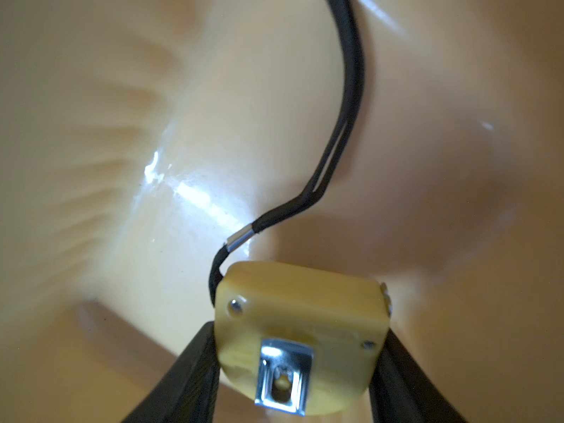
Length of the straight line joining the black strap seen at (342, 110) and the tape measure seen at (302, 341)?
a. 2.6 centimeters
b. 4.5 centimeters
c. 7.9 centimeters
c

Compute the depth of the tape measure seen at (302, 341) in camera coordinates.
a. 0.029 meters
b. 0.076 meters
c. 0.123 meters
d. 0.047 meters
b

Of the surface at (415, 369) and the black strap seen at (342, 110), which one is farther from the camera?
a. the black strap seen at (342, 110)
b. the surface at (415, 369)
a

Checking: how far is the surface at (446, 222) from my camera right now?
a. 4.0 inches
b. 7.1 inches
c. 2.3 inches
a

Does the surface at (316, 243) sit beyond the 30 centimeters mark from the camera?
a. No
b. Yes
a

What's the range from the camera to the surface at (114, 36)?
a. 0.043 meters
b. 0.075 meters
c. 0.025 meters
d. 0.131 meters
b

